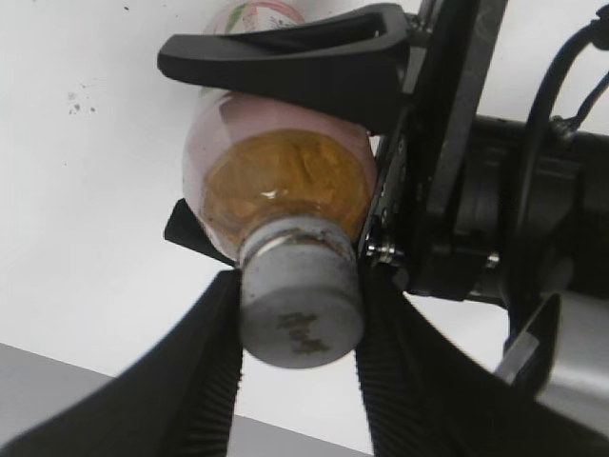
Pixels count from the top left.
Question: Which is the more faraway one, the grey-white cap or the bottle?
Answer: The bottle

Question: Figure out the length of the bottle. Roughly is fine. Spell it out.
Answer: Sixty-nine millimetres

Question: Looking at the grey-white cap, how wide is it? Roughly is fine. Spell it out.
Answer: Twenty-seven millimetres

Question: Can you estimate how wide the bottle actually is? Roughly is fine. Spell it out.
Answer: Forty-six millimetres

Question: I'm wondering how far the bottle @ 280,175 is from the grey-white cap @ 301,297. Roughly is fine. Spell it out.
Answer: Thirty-seven millimetres

